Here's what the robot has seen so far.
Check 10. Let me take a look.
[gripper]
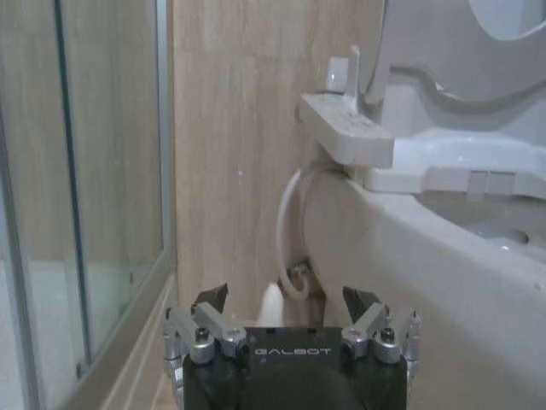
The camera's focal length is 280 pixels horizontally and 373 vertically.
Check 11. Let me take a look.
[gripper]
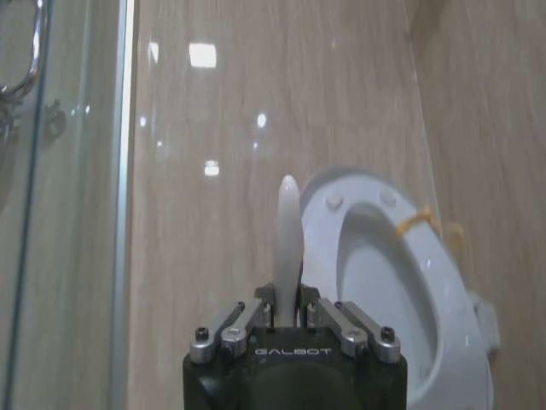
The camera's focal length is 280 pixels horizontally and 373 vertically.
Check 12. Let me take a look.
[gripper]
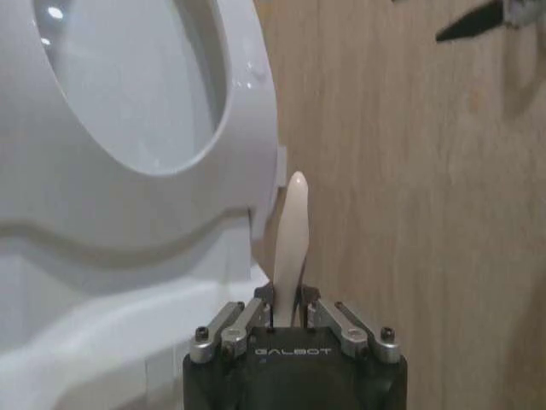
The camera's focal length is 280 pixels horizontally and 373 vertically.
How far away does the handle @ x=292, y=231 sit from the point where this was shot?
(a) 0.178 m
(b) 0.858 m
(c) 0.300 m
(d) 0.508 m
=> (a) 0.178 m
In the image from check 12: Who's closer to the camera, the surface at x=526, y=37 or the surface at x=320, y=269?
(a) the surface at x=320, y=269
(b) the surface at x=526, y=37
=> (b) the surface at x=526, y=37
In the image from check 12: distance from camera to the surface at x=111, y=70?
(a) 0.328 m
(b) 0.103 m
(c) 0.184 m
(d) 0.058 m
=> (a) 0.328 m
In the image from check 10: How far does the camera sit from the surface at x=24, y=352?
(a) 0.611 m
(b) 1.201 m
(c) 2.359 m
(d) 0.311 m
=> (d) 0.311 m
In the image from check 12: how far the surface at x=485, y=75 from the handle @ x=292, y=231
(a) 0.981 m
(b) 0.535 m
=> (b) 0.535 m
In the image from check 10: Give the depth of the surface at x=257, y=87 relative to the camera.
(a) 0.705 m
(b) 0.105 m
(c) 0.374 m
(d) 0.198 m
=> (a) 0.705 m
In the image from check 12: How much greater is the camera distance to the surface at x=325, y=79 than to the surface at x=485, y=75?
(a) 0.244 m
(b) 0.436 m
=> (a) 0.244 m
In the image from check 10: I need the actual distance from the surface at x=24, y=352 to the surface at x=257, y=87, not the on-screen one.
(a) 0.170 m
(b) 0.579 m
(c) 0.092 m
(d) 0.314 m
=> (b) 0.579 m
